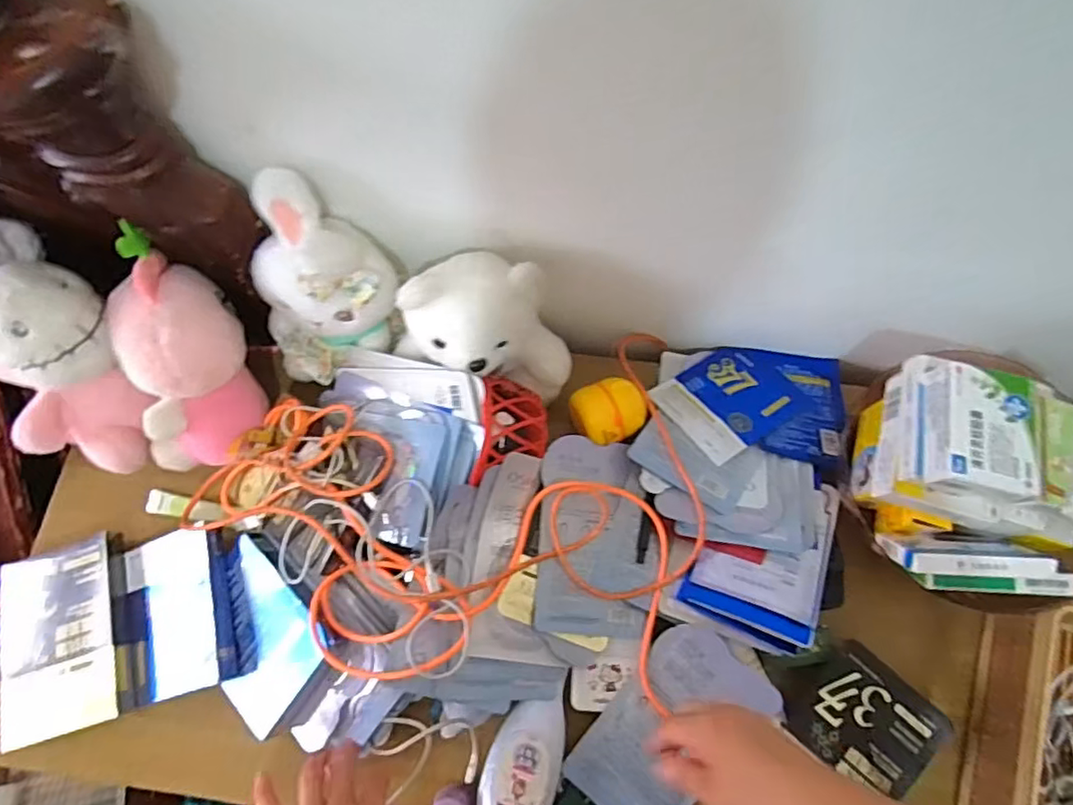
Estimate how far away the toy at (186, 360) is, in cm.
59.4
